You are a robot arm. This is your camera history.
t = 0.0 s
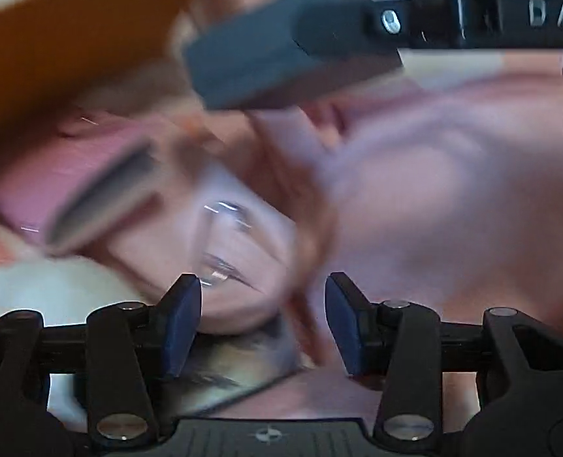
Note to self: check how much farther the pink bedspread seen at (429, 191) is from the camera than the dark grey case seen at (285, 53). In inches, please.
4.0 inches
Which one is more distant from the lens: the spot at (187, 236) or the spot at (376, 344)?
the spot at (187, 236)
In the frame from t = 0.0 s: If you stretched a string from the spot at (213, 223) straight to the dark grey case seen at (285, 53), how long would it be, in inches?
3.3 inches
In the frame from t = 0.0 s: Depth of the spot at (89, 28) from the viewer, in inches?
7.1 inches
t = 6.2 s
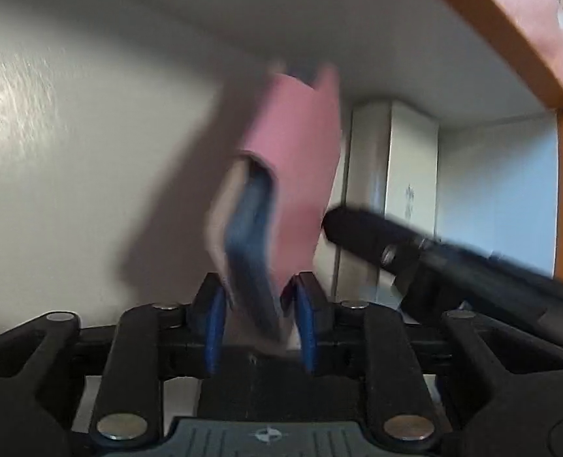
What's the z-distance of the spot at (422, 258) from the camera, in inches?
5.5 inches
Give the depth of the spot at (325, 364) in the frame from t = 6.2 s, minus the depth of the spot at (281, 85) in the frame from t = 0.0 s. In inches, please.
-1.9 inches
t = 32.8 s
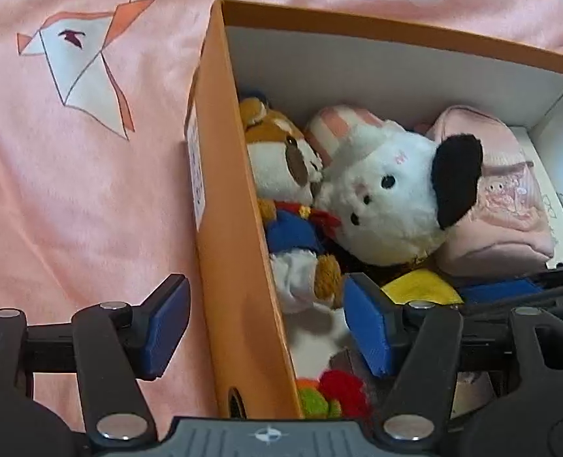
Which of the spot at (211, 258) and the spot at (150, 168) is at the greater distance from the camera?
the spot at (150, 168)
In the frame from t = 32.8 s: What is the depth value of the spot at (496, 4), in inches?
15.2 inches
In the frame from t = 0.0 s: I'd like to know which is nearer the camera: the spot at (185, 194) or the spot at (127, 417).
the spot at (127, 417)
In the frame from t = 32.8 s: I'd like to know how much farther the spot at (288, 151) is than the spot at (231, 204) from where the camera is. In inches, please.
2.1 inches
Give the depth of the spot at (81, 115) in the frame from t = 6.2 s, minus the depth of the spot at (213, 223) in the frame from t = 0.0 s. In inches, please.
-1.9 inches
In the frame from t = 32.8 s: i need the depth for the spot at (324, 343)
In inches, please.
9.1 inches
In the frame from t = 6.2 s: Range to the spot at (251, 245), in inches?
4.9 inches
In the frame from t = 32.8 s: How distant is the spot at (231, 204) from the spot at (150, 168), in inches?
3.6 inches
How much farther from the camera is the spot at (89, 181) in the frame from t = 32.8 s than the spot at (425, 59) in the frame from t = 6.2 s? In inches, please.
1.8 inches
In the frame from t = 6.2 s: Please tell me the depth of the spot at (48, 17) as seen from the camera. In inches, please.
5.5 inches
